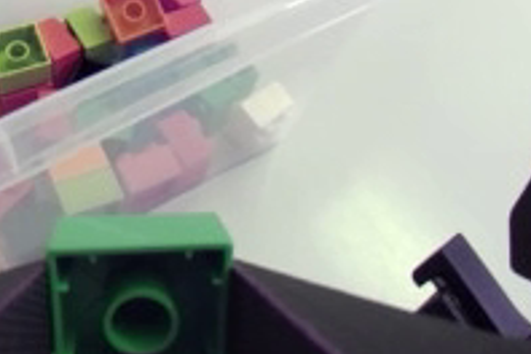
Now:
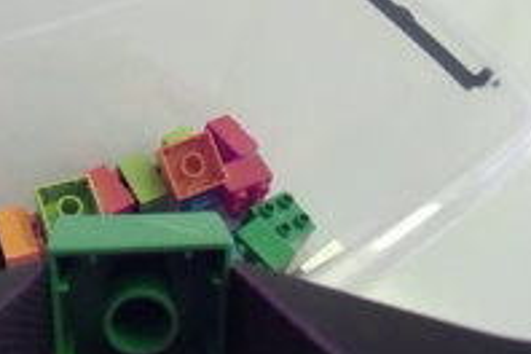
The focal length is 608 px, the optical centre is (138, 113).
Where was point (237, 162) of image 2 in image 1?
[179, 10]
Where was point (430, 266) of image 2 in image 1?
[380, 118]
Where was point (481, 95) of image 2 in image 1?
out of view
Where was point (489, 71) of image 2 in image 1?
out of view
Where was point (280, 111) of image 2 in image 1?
out of view
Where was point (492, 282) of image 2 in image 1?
[445, 137]
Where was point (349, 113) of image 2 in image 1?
out of view
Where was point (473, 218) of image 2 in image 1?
[425, 76]
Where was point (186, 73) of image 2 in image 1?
out of view
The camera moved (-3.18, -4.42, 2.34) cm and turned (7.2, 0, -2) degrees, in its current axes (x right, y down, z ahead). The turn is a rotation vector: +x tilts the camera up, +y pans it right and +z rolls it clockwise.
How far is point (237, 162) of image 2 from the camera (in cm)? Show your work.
In image 1: (179, 10)
Lens distortion: small
Corrected for the turn = (179, 10) rotated by (-7.2, 0, 2) degrees = (181, 89)
Shift in y = 89 - 162 = -73 px
Pixels from centre = 89 - 113 = -24 px
Depth = (focal length × move down - pixels from centre × move ahead) / shift = (608 × (-4.42) - (-24) × 2.34) / (-73) = (-2687.36 - (-56.16)) / (-73) = -2631.2 / (-73) = 36.0 cm
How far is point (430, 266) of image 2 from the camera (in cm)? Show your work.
In image 1: (380, 118)
Lens distortion: too large to triangulate
Depth ≈ 36.5 cm
